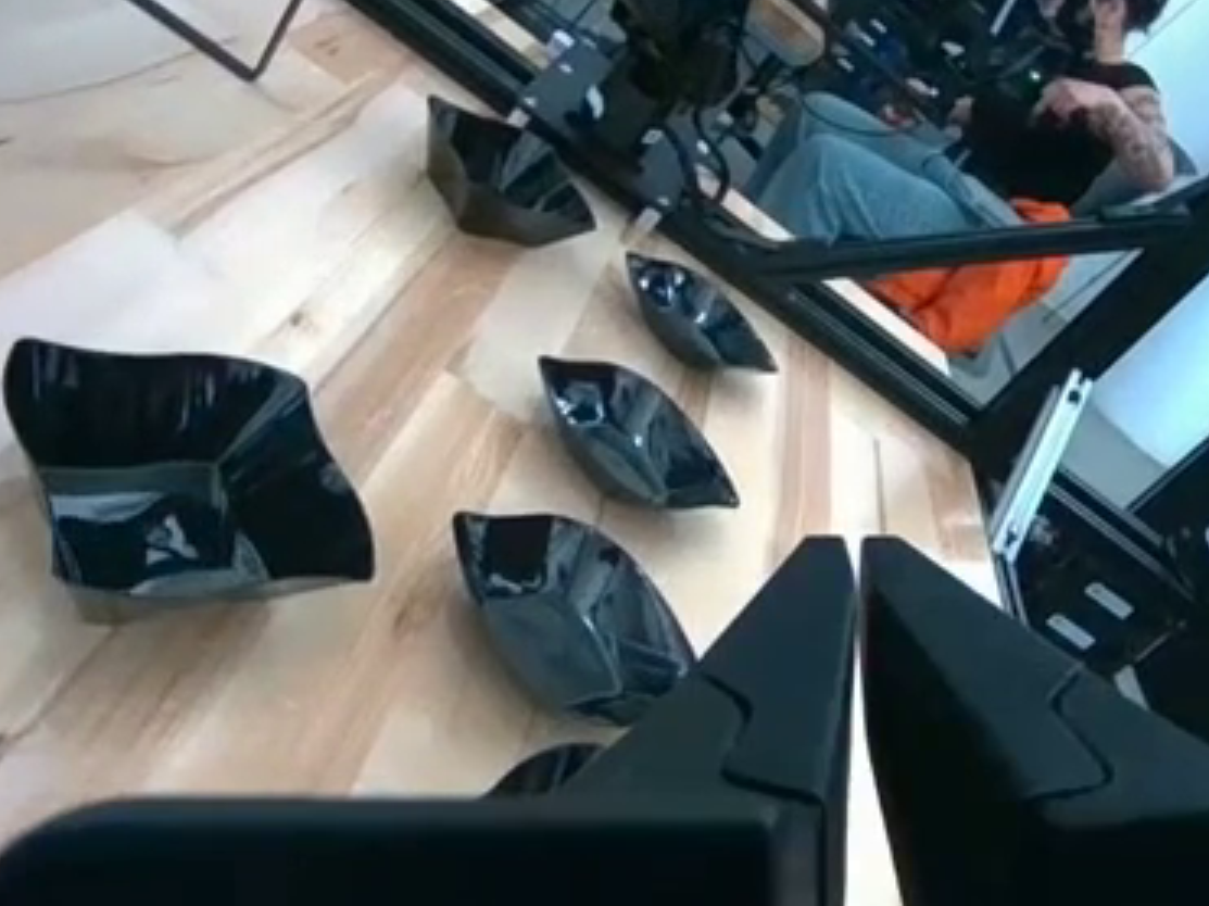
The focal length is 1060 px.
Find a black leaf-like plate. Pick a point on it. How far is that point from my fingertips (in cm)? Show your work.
Where the fingertips would meet: at (860, 592), depth ≈ 11.0 cm
Black leaf-like plate: at (637, 444), depth ≈ 47.7 cm
Ahead = object depth − fingertip depth = 47.7 − 11.0 = 36.7 cm
Right of the fingertips ≈ -6.7 cm
Down from the fingertips ≈ -0.2 cm
Distance = √(ahead² + right² + down²) = √(36.7² + (-6.7)² + (-0.2)²) = 37.3 cm
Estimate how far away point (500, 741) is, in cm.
33.7
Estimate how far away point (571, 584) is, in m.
0.382
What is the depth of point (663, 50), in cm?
68.1
